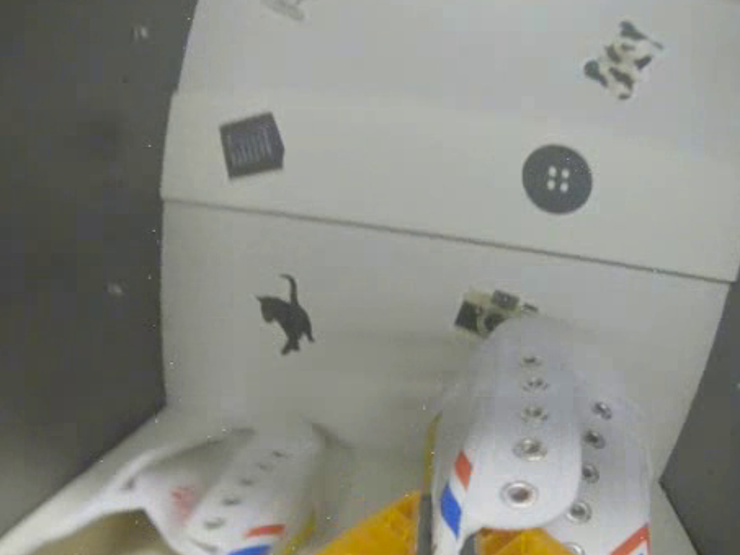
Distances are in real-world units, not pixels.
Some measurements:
distance from the point at <249, 188> to the point at <198, 250> is roughly 54 millimetres
Between the point at <360, 57> and the point at <404, 152>, the distance is 68 millimetres.
The point at <293, 61> sits 281 millimetres from the camera.
The point at <249, 188> lies at roughly 299 millimetres from the camera.
The distance between the lens and the point at <404, 152> is 280 millimetres.
The point at <499, 64> lies at roughly 262 millimetres from the camera.
